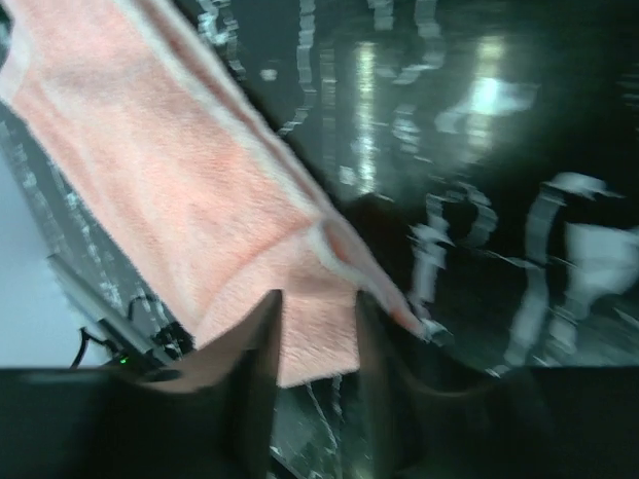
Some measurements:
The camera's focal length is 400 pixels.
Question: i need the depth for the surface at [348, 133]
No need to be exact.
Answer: Roughly 14 centimeters.

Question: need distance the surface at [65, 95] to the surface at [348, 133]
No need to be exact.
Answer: About 19 centimeters apart.

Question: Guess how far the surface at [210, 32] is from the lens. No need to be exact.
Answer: Close to 16 centimeters.

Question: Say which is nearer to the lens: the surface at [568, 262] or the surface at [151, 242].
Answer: The closer one is the surface at [568, 262].

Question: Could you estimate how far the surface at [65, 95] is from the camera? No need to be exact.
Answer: I'd say 23 centimeters.

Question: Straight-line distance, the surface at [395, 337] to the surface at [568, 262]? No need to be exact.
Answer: roughly 5 centimeters

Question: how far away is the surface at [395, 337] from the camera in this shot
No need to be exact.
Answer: Roughly 11 centimeters.

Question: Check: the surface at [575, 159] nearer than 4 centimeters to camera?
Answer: no

